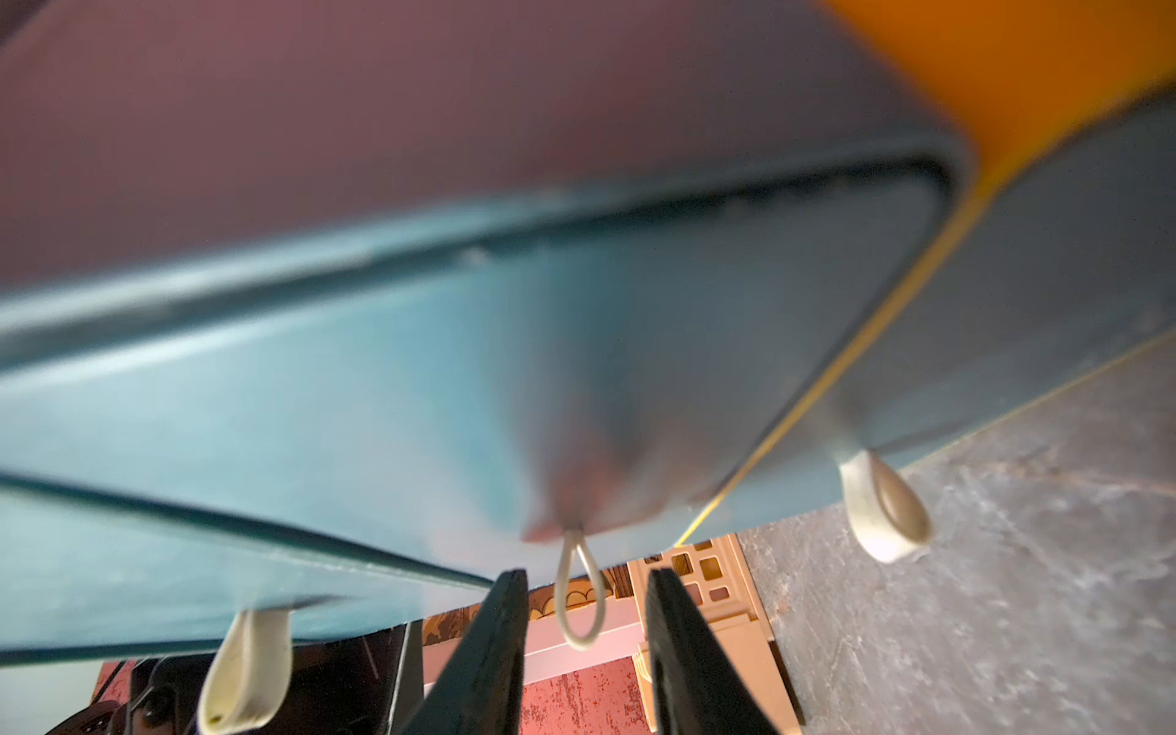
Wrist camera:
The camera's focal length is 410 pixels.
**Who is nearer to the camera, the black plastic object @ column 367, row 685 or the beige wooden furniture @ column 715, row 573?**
The closer one is the black plastic object.

